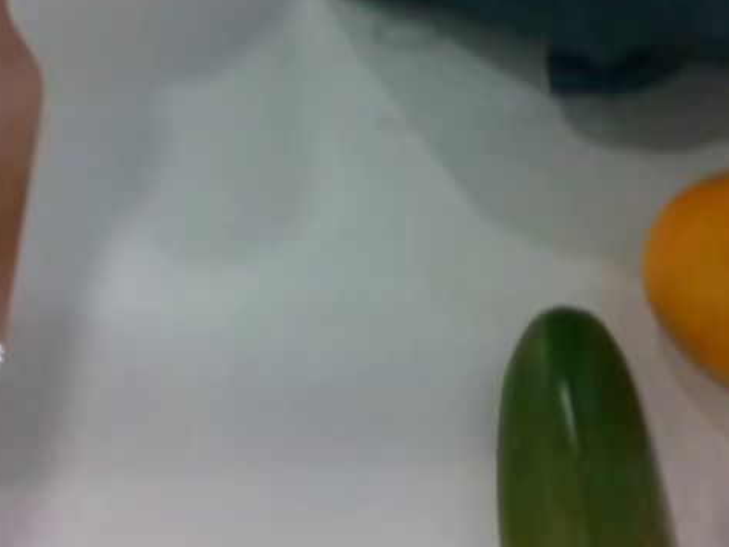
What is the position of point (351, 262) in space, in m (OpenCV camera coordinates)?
(-0.005, -0.004, 0.339)

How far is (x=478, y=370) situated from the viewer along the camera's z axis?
321 mm

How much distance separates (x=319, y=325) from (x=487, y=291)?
2.42 inches

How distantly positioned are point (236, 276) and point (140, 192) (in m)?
0.05

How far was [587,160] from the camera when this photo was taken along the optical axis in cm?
35.1

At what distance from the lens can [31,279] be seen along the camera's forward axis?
1.123 ft

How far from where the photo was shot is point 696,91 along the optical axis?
36.1 cm

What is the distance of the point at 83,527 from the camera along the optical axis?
0.31 meters

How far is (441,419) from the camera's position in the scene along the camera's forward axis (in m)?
0.32

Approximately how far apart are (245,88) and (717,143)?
0.18 metres

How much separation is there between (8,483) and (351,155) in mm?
167

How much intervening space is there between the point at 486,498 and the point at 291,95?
173mm

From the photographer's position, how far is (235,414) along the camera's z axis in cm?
31.9

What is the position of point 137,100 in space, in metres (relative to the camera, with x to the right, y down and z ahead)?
(-0.091, -0.070, 0.372)

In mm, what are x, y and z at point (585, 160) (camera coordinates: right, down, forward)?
(84, -43, 351)

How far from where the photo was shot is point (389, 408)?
31.8cm

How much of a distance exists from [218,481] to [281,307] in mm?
64

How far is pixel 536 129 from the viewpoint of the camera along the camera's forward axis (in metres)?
0.36
